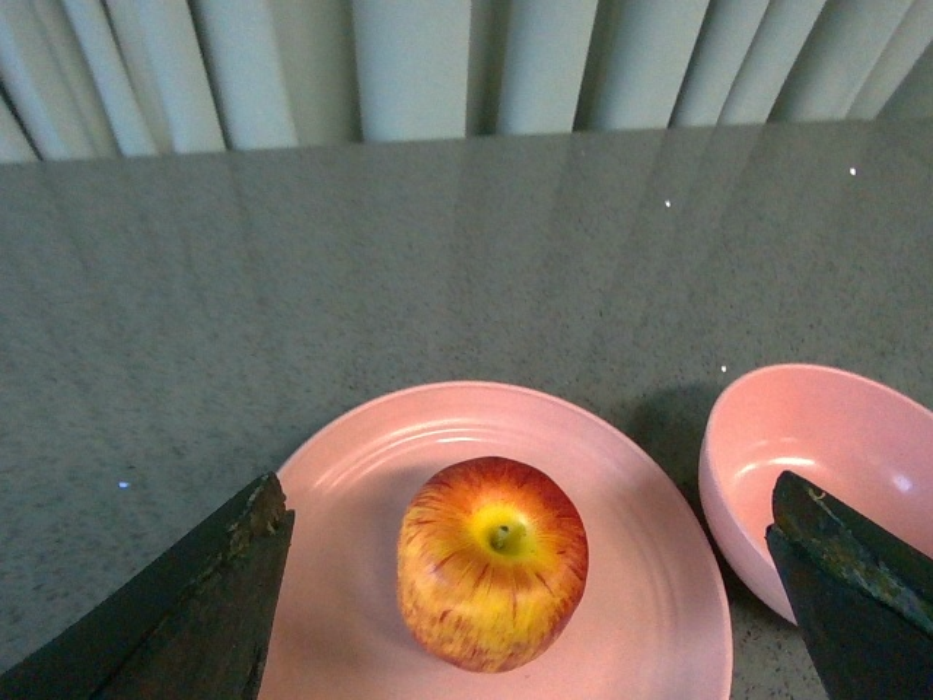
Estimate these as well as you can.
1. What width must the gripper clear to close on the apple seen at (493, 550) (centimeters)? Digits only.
6.6
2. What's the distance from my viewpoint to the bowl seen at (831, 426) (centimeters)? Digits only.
29.9
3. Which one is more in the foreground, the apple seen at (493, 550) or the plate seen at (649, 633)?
apple
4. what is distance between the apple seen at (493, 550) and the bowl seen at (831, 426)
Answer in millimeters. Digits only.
209
